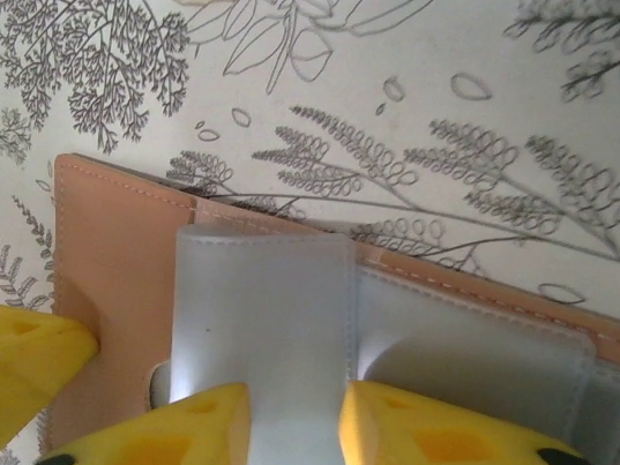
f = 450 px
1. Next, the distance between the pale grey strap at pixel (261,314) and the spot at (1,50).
Around 124 mm.
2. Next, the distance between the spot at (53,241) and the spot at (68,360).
Around 39 mm.
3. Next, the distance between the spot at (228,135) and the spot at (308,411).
Around 62 mm.
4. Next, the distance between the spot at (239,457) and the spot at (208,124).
Around 70 mm.
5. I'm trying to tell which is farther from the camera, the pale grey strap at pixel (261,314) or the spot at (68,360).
I think the spot at (68,360).
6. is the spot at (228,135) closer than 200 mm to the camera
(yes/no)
Yes
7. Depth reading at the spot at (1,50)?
Roughly 139 mm from the viewpoint.
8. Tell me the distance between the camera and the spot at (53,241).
It's about 142 mm away.
